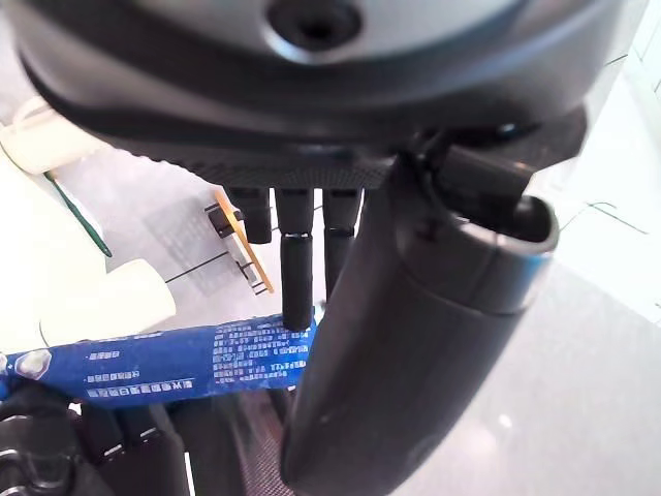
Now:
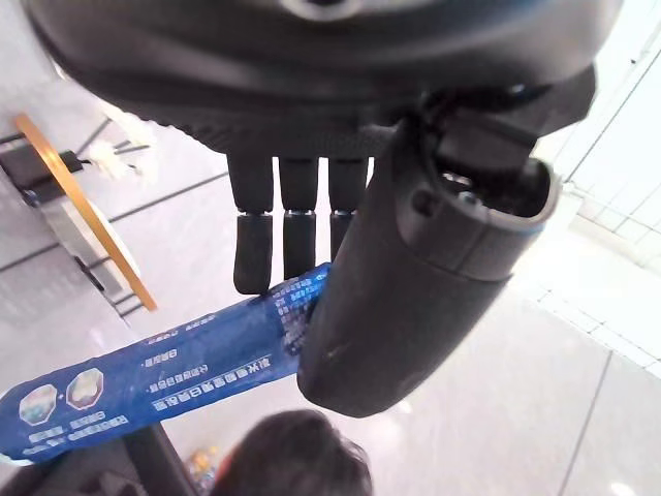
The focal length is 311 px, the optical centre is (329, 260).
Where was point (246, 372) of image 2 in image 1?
on the gripper
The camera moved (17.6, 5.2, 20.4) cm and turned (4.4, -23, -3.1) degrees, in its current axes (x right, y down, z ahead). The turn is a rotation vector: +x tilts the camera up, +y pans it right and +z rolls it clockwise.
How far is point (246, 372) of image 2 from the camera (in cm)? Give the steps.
Same point in image 1: it moves with the camera, so can't triangulate
Depth by eye ≈ 7.0 cm
